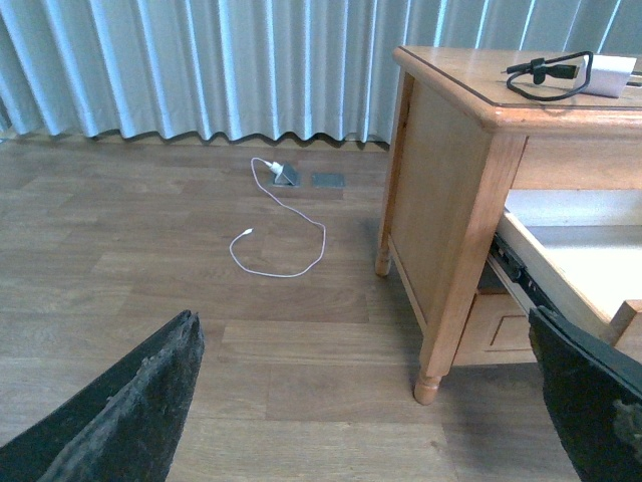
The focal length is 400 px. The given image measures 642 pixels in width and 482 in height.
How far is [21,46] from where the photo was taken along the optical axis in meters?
1.550

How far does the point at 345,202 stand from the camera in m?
1.375

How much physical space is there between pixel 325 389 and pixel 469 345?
0.274 m

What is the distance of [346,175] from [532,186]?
45.32 inches

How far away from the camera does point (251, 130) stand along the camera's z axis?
1.815m

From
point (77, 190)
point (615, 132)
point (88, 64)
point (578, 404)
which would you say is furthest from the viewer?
point (88, 64)

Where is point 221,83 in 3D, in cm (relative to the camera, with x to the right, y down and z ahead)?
(-41.6, -67.9, 166.2)

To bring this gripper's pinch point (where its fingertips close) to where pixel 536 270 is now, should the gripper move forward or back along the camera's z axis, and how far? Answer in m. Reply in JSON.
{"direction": "forward", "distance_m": 0.317}

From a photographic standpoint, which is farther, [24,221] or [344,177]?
[344,177]

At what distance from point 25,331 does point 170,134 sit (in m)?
1.173

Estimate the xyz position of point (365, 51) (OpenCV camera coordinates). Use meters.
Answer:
(0.183, -0.799, 1.633)

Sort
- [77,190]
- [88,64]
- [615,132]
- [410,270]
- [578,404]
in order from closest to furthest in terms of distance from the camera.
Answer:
[578,404] → [615,132] → [410,270] → [77,190] → [88,64]

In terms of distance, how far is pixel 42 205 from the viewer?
4.281 ft

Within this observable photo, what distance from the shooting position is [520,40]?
63.23 inches

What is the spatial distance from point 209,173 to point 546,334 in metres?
1.576

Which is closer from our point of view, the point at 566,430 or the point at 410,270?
the point at 566,430

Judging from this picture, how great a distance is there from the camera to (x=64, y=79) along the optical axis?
163.4 cm

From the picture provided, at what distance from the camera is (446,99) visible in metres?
0.489

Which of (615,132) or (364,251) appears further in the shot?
(364,251)

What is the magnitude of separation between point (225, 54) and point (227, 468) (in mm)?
1483

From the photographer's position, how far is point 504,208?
464mm

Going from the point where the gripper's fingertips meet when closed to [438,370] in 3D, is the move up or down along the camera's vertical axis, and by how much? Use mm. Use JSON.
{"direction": "down", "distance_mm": 176}

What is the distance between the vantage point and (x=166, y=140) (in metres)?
1.821

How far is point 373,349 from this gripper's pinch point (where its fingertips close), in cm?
74.1

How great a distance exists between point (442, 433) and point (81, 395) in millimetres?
698

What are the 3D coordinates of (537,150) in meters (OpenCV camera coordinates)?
(0.230, -0.103, 0.423)

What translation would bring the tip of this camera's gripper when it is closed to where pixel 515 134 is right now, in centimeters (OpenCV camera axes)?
(19.1, -13.7, 30.7)
